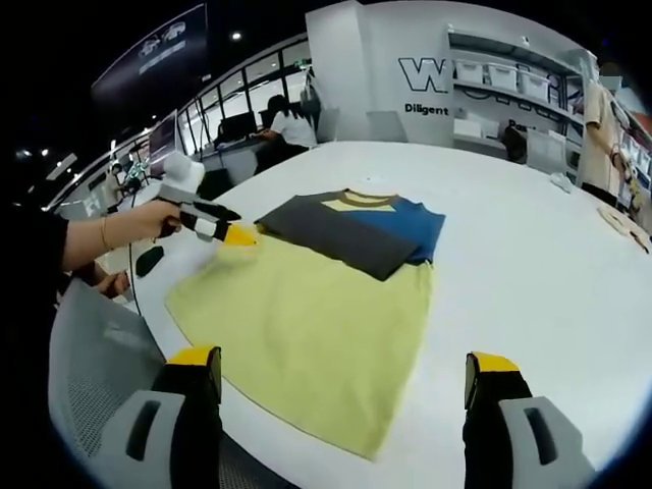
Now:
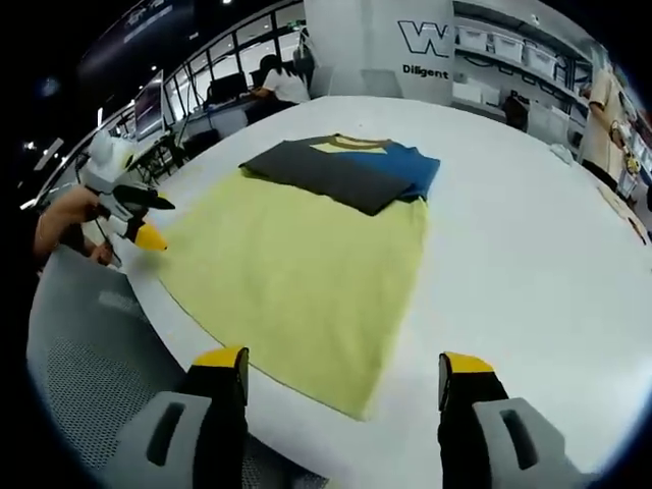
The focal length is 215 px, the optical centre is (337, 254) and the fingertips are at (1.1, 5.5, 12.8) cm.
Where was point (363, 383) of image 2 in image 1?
[375, 430]
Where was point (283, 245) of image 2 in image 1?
[301, 309]
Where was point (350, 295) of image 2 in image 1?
[363, 359]
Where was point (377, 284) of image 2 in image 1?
[387, 350]
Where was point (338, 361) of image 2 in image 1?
[352, 411]
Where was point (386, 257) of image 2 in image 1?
[395, 325]
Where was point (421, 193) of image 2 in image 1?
[427, 255]
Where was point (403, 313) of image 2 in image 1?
[411, 373]
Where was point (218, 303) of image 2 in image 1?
[240, 357]
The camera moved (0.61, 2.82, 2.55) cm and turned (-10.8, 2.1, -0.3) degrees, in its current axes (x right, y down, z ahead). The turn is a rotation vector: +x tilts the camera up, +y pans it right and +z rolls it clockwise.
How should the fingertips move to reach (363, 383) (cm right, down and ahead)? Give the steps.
Match in image 1: (375, 430)
Lens distortion: too large to triangulate
Depth ~ 13.3 cm
Right of the camera ~ 1.9 cm
Down from the camera ~ 9.2 cm
From the fingertips = (right, down, depth) - fingertips = (1.9, 9.2, 13.3) - (1.1, 5.5, 12.8) = (0.8, 3.7, 0.5) cm
Is that point where the fingertips would close? no
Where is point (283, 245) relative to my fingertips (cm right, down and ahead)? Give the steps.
Match in image 1: (301, 309)
Lens distortion: too large to triangulate
Depth ~ 22.9 cm
Right of the camera ~ -5.9 cm
Down from the camera ~ -1.1 cm
From the fingertips = (right, down, depth) - fingertips = (-5.9, -1.1, 22.9) - (1.1, 5.5, 12.8) = (-7.0, -6.6, 10.1) cm
Is that point where the fingertips would close? no
